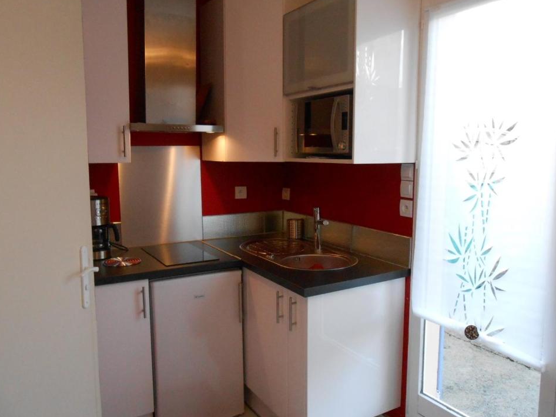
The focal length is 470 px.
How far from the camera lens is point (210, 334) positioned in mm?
2467

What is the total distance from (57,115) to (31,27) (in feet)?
0.92

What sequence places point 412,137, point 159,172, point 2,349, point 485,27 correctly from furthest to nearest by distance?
1. point 159,172
2. point 412,137
3. point 485,27
4. point 2,349

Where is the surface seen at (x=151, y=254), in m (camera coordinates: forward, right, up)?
(2.66, -0.71, -0.26)

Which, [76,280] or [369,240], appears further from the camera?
[369,240]

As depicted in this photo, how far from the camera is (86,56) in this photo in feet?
7.52

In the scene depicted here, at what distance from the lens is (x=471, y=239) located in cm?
197

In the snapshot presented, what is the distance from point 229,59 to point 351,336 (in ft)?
5.29

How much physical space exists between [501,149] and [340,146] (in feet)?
2.25

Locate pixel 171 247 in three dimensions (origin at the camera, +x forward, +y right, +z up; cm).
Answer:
(282, -64, -24)

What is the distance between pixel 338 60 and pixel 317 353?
1.32 metres

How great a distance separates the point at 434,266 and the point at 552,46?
100cm

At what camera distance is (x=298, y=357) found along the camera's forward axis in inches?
84.3

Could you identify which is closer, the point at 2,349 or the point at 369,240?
the point at 2,349

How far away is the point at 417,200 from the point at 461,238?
0.31m

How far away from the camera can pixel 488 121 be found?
74.0 inches

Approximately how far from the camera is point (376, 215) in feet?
8.28

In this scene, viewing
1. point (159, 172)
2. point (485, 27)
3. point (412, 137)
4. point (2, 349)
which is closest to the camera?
point (2, 349)

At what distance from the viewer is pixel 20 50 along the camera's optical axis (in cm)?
149

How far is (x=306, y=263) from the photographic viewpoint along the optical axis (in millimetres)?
2675

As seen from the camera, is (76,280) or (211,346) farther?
(211,346)

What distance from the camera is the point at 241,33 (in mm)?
2588

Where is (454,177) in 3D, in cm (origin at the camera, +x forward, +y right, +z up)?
(203, 76, 13)
